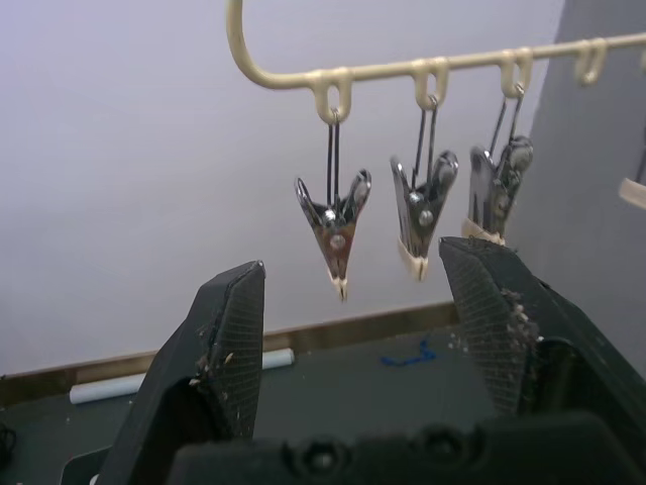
**Guess how far the point at (523, 306) is from the lens.
A) 1.6 in B) 0.9 in C) 2.7 in D) 4.5 in**
C

**How far into the scene is the point at (509, 371), counting from the camera?
A) 2.8 in B) 1.3 in**
A

**Which of the point at (80, 349) and the point at (565, 304) is at the greater distance from the camera?
A) the point at (80, 349) B) the point at (565, 304)**
A

**depth of the point at (475, 267)
A) 2.0 in B) 3.2 in C) 8.1 in D) 5.1 in**
B

**Please report the distance between the lens and the point at (347, 350).
A) 52.4 in B) 35.2 in C) 77.9 in**
B

**How far apart, point to point, are the point at (170, 445) and the point at (523, 306)?
A) 4.9 in B) 1.2 in C) 2.4 in**
C

**What's the depth to the point at (170, 445)?
A) 1.2 in B) 2.4 in C) 0.6 in**
B

